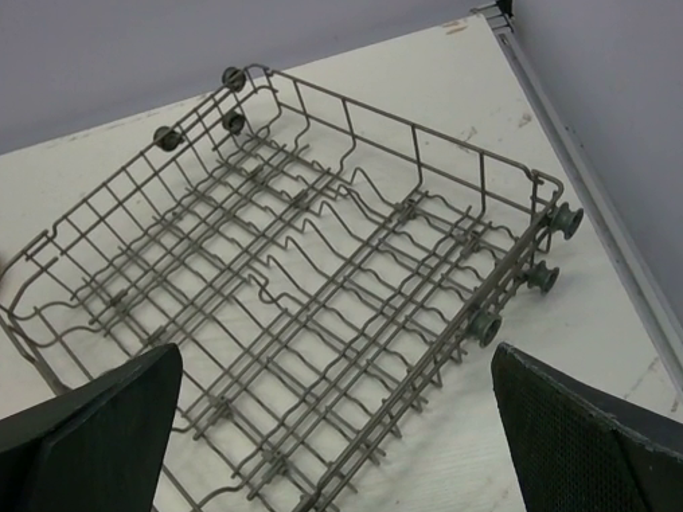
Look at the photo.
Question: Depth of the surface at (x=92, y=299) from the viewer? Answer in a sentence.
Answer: It's about 640 millimeters away.

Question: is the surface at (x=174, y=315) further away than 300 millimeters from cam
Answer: Yep

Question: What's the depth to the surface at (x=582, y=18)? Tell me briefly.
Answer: Roughly 567 millimeters.

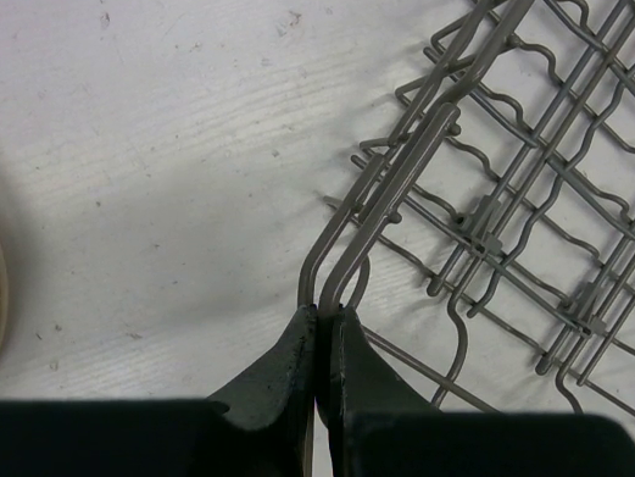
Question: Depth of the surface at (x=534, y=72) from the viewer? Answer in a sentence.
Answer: It's about 225 millimeters away.

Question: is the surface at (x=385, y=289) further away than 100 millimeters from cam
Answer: Yep

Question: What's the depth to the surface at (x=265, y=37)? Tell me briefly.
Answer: Roughly 203 millimeters.

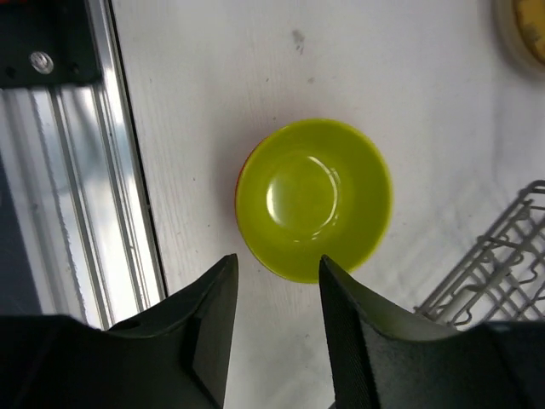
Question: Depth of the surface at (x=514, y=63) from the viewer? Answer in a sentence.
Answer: It's about 326 millimeters away.

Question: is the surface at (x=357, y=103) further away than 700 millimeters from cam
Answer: Nope

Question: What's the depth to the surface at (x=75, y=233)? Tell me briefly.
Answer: Roughly 254 millimeters.

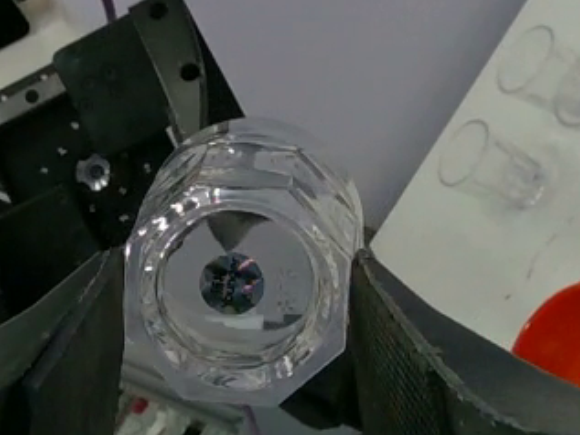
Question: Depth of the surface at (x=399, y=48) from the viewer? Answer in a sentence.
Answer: It's about 820 millimeters away.

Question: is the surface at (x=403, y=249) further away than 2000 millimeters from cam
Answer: Nope

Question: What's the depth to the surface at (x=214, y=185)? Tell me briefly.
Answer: Roughly 144 millimeters.

